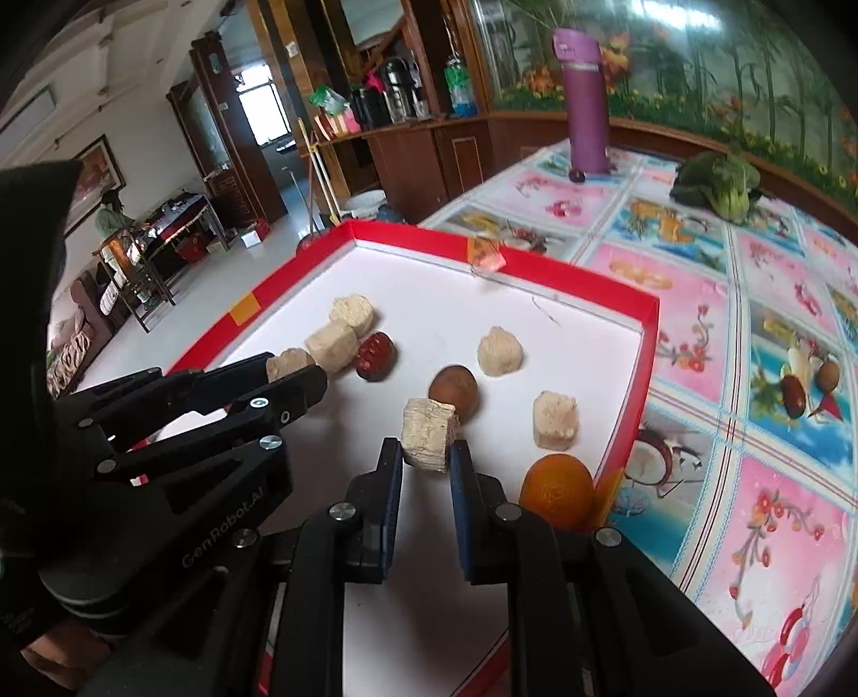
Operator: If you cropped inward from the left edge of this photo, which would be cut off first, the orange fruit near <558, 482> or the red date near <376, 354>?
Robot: The red date.
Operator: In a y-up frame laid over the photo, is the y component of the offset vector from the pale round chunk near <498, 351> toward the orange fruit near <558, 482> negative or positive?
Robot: Negative.
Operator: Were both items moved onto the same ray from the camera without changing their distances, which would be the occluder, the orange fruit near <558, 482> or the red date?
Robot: The orange fruit.
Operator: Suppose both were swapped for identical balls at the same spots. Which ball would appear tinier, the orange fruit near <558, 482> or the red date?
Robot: The red date.
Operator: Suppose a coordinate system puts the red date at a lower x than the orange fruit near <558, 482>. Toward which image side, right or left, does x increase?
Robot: Right.
